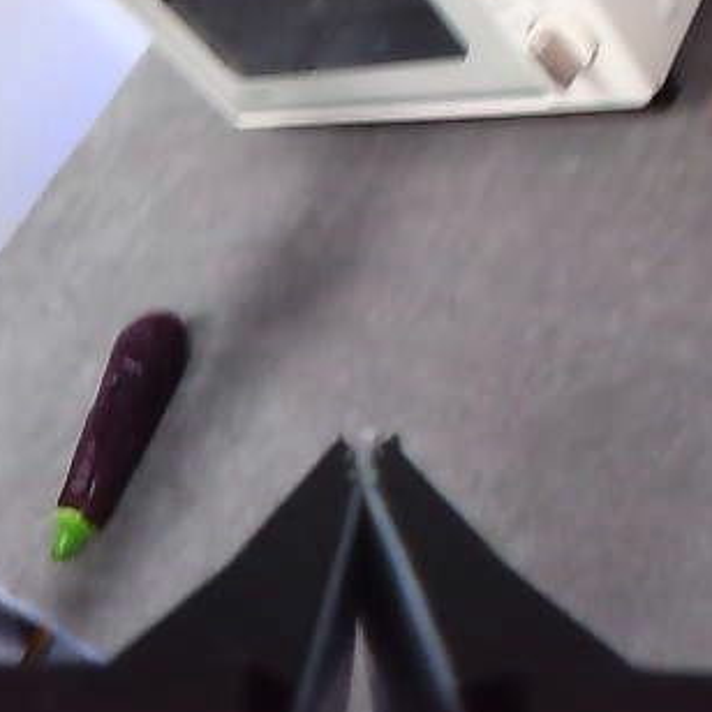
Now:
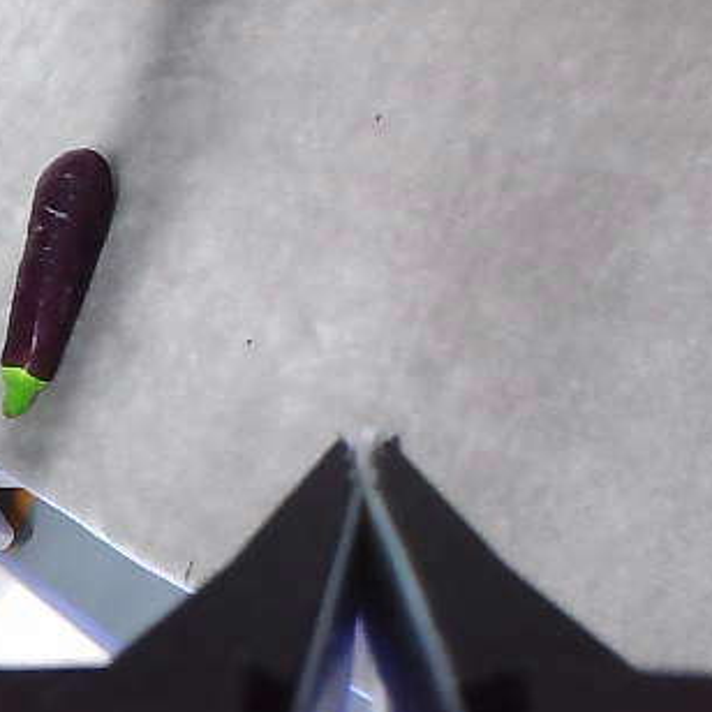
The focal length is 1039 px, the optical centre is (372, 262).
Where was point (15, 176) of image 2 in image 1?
[88, 336]
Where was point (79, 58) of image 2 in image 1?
[165, 234]
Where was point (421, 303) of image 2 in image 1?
[486, 476]
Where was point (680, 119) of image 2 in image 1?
out of view
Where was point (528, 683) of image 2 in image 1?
on the gripper
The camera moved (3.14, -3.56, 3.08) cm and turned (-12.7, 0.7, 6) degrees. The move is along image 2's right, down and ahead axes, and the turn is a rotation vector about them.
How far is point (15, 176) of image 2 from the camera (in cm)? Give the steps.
In image 1: (88, 336)
Lens distortion: small
Without the rotation = (88, 336) rotated by (12.7, -0.7, -6) degrees = (70, 135)
Disparity in x = 70 - 15 = 55 px
Pixels from centre = 70 - 372 = -302 px
Depth = (focal length × move right - pixels from centre × move ahead) / disparity = (1039 × 3.14 - (-302) × 3.08) / 55 = (3262.46 - (-930.16)) / 55 = 4192.62 / 55 = 76.2 cm
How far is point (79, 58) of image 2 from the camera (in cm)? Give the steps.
In image 1: (165, 234)
Lens distortion: small
Without the rotation = (165, 234) rotated by (12.7, -0.7, -6) degrees = (131, 22)
Disparity in x = 131 - 79 = 52 px
Pixels from centre = 131 - 372 = -241 px
Depth = (focal length × move right - pixels from centre × move ahead) / disparity = (1039 × 3.14 - (-241) × 3.08) / 52 = (3262.46 - (-742.28)) / 52 = 4004.74 / 52 = 77.0 cm
